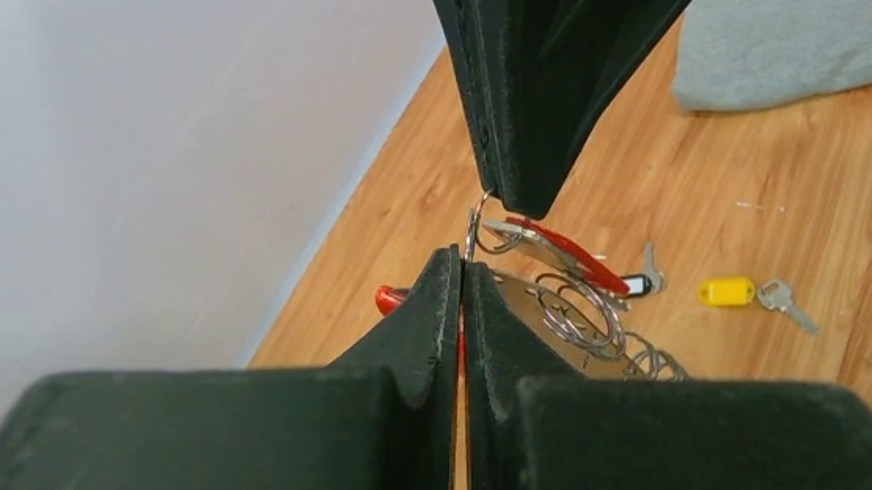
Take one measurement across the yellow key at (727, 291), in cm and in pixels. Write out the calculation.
True span ≈ 4.3 cm
Opposite edges: (699, 294), (754, 290)
Span in the image = √((754 − 699)² + (294 − 290)²) = 55 px
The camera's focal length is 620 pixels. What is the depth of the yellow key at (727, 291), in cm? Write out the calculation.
Distance from the camera = focal length × true span ÷ span in the image = 620 × 4.3 ÷ 55 = 48.5 cm
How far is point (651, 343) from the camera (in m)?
0.513
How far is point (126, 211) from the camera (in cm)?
69.4
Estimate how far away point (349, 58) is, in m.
0.860
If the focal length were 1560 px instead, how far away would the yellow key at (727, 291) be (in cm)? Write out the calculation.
Distance from the camera = focal length × true span ÷ span in the image = 1560 × 4.3 ÷ 55 = 122.0 cm
